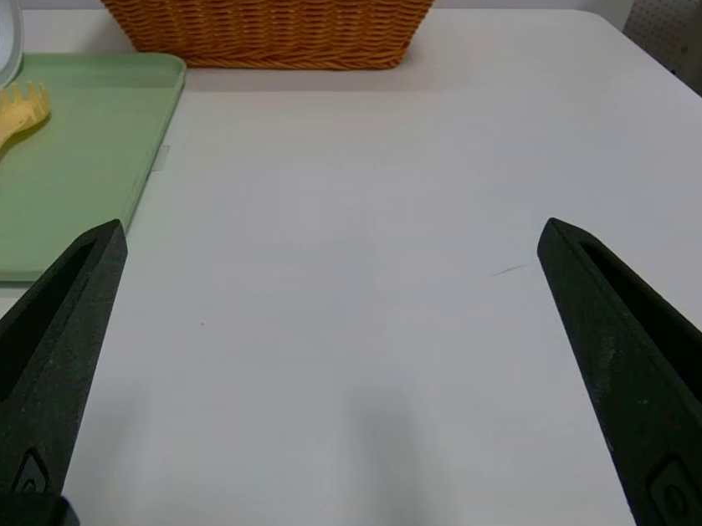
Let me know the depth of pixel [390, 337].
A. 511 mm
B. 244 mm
B.
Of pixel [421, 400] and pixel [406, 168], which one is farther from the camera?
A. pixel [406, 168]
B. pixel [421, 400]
A.
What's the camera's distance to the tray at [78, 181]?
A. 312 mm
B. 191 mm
A.
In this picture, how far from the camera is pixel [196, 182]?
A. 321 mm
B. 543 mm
A.
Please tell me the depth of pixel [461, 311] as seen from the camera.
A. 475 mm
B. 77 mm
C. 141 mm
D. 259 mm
D.
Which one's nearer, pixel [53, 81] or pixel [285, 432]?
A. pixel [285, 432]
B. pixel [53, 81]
A.
